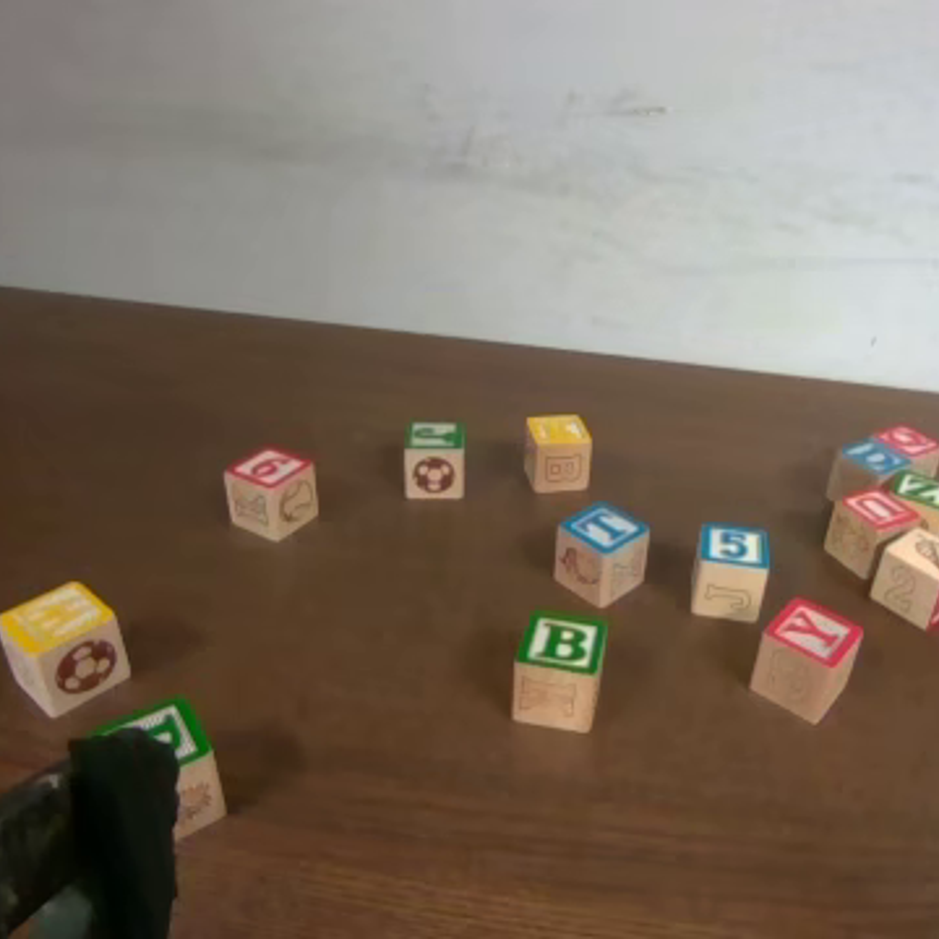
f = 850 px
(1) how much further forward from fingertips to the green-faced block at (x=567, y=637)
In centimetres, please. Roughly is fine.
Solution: I'd say 19 cm.
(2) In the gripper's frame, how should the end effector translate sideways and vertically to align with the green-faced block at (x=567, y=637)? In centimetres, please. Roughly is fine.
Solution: Move the gripper 1 cm to the left and 12 cm down.
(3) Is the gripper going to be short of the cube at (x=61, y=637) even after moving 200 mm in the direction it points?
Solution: no
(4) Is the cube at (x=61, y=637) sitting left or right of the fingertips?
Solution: Confirmed: left.
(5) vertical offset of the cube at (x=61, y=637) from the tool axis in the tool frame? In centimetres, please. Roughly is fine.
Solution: The up/down offset of the cube at (x=61, y=637) from the tool axis, in the tool frame, is 11 cm down.
